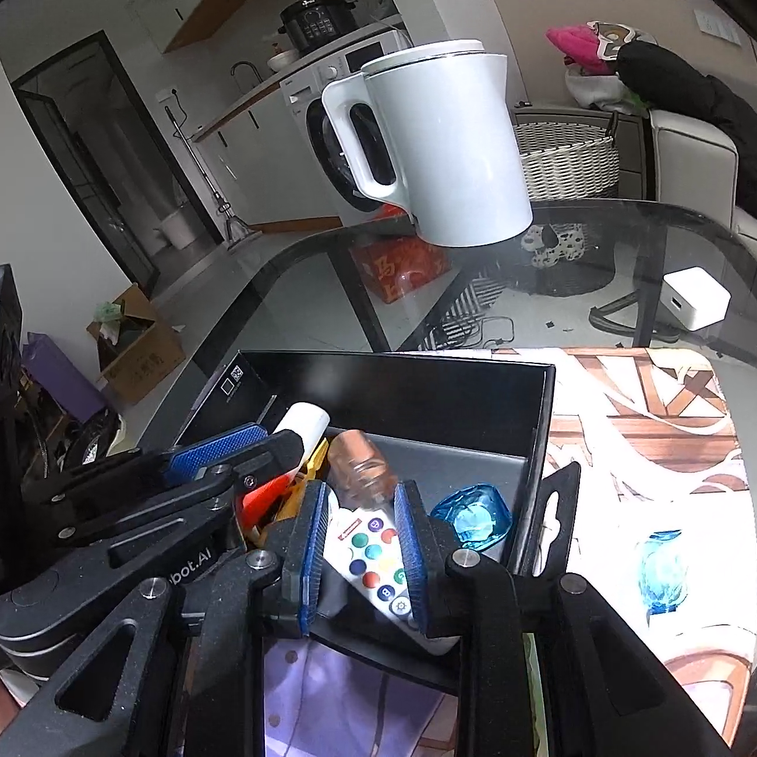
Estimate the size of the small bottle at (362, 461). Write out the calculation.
True size ≈ 3.8 cm
Opposite edges: (361, 431), (364, 508)
Size in pixels = sqrt((364 - 361)^2 + (508 - 431)^2) = 77 px
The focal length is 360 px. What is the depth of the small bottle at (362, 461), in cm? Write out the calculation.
Depth = focal length * true size / size in pixels = 360 * 3.8 / 77 = 17.8 cm
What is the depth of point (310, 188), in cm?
153.3
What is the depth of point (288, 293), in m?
0.426
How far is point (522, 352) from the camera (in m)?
0.223
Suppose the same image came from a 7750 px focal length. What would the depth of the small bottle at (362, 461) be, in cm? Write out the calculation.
Depth = focal length * true size / size in pixels = 7750 * 3.8 / 77 = 382.5 cm
